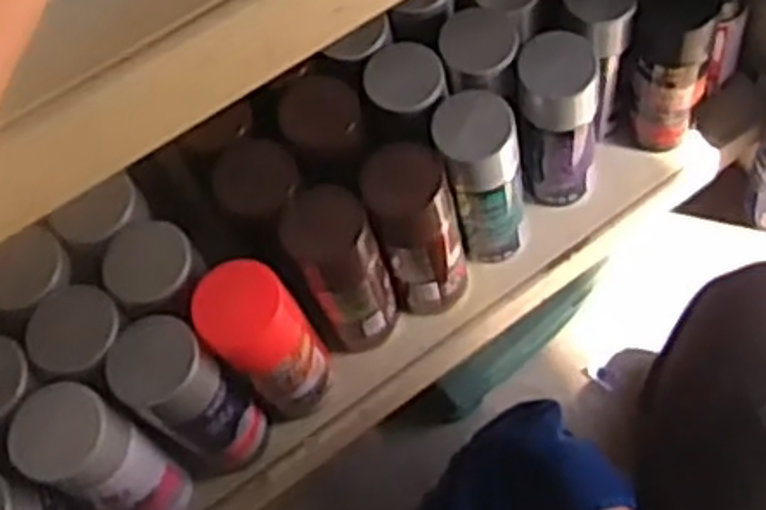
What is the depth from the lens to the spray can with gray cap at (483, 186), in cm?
83.4
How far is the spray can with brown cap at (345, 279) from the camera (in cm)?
79.5
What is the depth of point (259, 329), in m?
0.743
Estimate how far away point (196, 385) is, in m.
0.723
